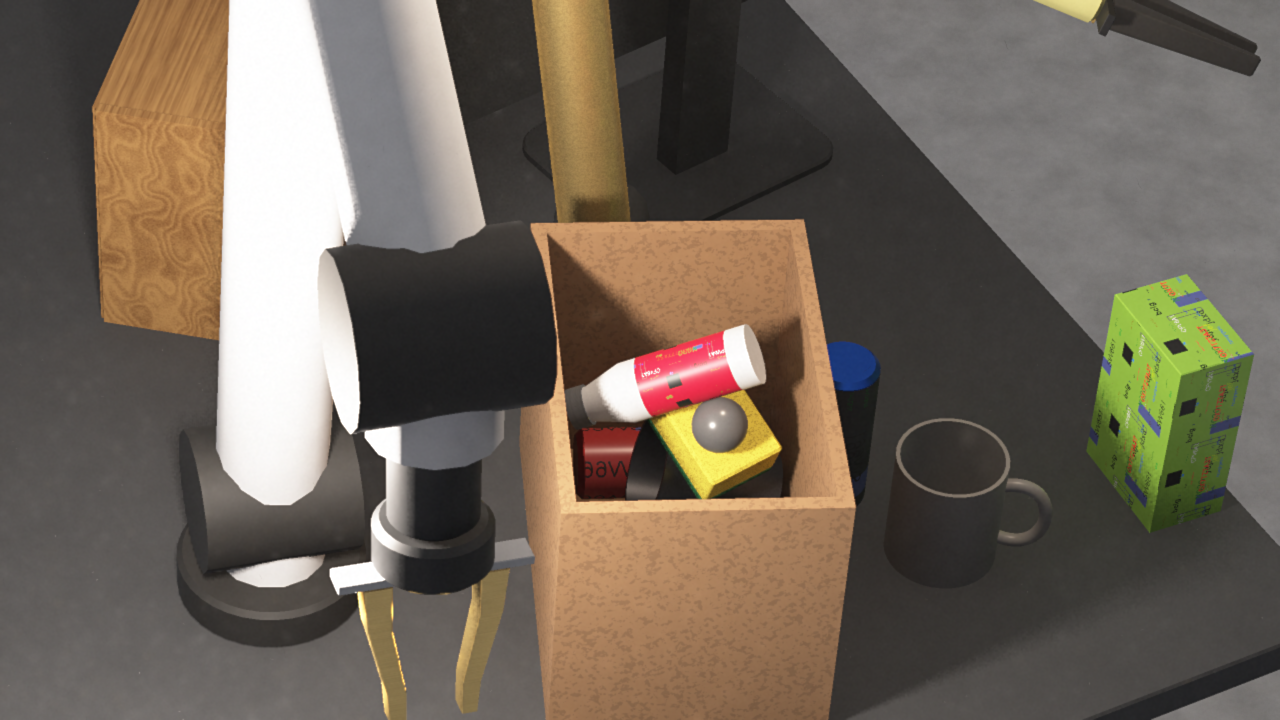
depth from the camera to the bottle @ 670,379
around 9.4 ft
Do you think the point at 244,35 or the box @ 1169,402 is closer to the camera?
the point at 244,35
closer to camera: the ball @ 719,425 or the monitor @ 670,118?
the ball
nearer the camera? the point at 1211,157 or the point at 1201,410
the point at 1201,410
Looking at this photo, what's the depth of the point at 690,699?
around 9.5 ft
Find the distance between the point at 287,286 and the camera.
around 8.8 ft
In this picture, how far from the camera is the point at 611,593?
around 9.2 ft
